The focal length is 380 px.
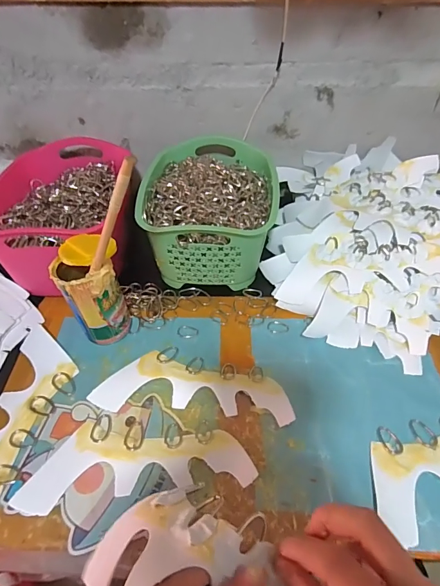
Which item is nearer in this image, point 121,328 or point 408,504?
point 408,504

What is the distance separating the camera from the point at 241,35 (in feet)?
1.87

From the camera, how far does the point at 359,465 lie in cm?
39.5

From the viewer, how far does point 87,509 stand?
1.207 feet

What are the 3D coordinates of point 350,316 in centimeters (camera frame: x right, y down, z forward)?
(18.1, 3.2, 52.0)

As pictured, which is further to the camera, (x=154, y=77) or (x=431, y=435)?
(x=154, y=77)

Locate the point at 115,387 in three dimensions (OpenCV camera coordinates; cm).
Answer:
(-12.6, 11.4, 45.4)

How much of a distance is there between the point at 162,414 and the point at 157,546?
20.8cm

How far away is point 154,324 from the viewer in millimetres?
533

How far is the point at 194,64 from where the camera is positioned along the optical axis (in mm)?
601

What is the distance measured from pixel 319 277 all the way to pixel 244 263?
107 millimetres

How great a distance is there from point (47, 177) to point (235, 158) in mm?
328

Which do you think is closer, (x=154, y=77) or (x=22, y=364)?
(x=22, y=364)

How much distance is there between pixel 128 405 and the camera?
442mm

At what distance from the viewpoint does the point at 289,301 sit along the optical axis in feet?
1.74

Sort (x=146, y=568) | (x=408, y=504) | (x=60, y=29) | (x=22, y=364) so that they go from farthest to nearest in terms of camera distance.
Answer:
1. (x=60, y=29)
2. (x=22, y=364)
3. (x=408, y=504)
4. (x=146, y=568)

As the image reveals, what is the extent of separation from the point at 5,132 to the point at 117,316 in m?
0.46

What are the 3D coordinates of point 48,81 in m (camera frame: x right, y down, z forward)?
(-0.281, -0.347, 0.619)

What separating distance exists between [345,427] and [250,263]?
10.01 inches

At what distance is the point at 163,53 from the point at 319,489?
2.102 ft

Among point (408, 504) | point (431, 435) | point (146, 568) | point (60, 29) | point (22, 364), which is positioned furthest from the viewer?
point (60, 29)

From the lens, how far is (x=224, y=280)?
55.4 centimetres

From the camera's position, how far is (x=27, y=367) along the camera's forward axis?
47.8 centimetres
